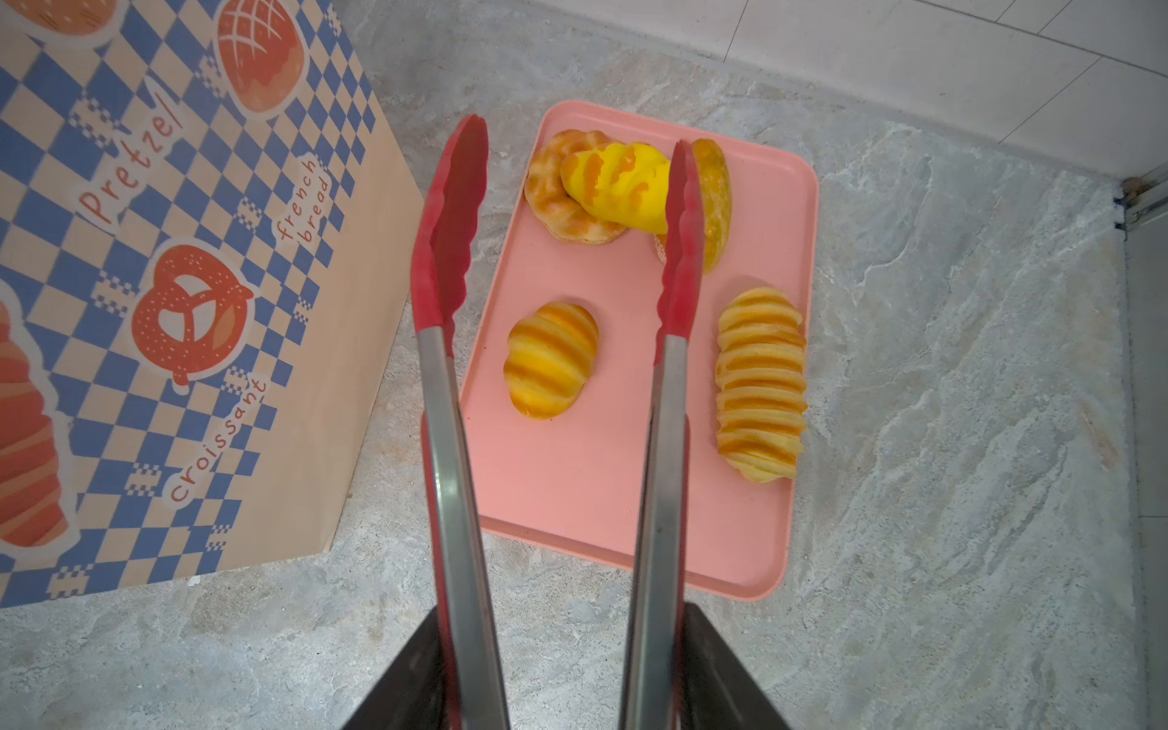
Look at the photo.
Is the small striped roll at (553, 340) narrower than 2.9 cm or not?

no

In the wrist camera's frame, what's the left/right, up/down and forward/back translation from the pink tray at (557, 472) to the small striped roll at (553, 340)? I need it in centimeters.

0.3 cm left, 9.3 cm up, 2.2 cm back

